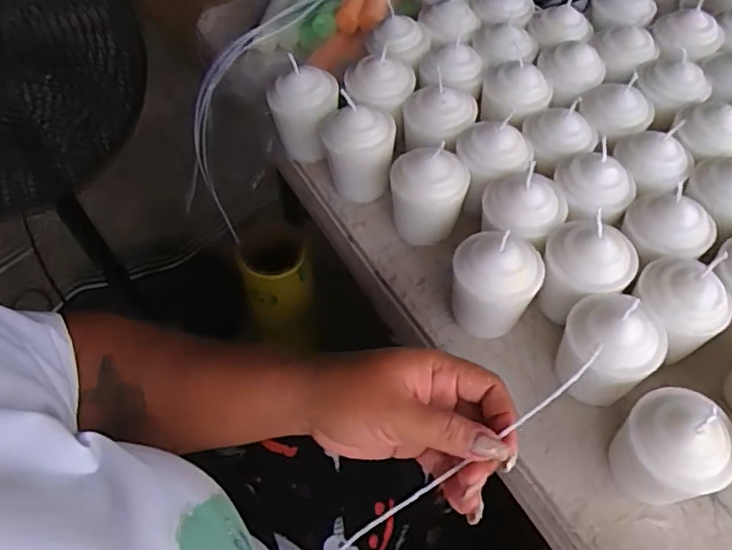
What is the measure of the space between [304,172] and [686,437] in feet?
1.16

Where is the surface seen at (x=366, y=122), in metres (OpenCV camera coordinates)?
(0.000, -0.114, 0.452)

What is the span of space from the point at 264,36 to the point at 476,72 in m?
0.23

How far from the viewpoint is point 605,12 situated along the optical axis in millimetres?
561

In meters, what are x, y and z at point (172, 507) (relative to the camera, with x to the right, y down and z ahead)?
(-0.085, 0.102, 0.264)

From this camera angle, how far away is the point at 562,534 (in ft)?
1.19

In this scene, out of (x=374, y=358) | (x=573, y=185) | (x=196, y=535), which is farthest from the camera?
(x=573, y=185)

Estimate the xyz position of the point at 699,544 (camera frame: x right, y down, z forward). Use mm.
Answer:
(193, 156, 348)

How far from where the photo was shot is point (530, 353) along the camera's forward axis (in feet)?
1.40

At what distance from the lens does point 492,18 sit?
1.800 feet

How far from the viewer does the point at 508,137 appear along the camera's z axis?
445 mm

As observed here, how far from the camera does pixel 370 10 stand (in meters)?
0.59

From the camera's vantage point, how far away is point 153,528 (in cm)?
24.7

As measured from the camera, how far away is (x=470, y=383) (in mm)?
326

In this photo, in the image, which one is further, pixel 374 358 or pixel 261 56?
pixel 261 56

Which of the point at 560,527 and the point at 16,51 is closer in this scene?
the point at 560,527

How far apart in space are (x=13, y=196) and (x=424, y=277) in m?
0.66

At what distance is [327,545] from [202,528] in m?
0.25

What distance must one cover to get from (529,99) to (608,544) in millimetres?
328

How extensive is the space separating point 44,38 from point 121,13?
0.10m

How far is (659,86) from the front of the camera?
0.50 meters

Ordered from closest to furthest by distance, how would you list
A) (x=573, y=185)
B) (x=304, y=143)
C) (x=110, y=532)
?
1. (x=110, y=532)
2. (x=573, y=185)
3. (x=304, y=143)

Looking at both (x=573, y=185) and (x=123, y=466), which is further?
(x=573, y=185)
